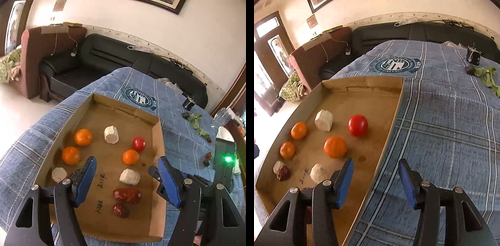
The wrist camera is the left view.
Taking depth into account, the oranges located at (83, 137) and the surface at (175, 74) are one hundred thirty-six centimetres apart.
Going straight from the surface at (64, 130) to the surface at (148, 165) covers nineteen centimetres.
The surface at (147, 223) has a depth from the camera of fifteen centimetres.
